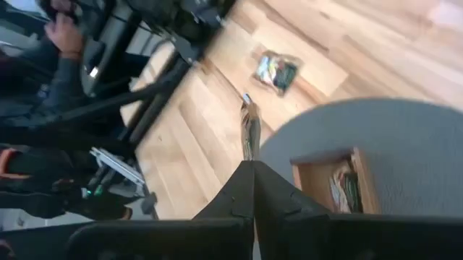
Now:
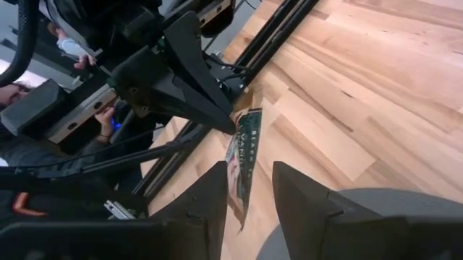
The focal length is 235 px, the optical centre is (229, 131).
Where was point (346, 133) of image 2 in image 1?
[322, 53]
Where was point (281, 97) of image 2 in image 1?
[258, 25]
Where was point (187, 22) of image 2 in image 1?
moved
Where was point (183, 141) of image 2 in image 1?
[163, 82]
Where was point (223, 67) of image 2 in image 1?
[197, 0]
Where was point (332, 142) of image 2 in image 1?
[309, 63]
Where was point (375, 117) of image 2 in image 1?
[350, 33]
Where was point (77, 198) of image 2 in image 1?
[61, 146]
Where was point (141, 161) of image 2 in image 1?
[122, 104]
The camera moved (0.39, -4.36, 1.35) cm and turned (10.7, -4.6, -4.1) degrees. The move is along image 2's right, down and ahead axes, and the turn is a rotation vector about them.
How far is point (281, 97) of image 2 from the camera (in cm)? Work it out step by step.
Match in image 1: (258, 25)
Lens distortion: small
Corrected for the turn = (258, 25) rotated by (-10.7, 4.6, 4.1) degrees = (281, 76)
Shift in y = 76 - 97 = -21 px
Pixels from centre = 76 - 131 = -55 px
Depth = (focal length * move down - pixels from centre * move ahead) / shift = (235 * (-4.36) - (-55) * 1.35) / (-21) = (-1024.6 - (-74.25)) / (-21) = -950.35 / (-21) = 45.3 cm
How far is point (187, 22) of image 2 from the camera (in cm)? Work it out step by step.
Match in image 1: it moved, so can't triangulate
Depth: about 15.6 cm
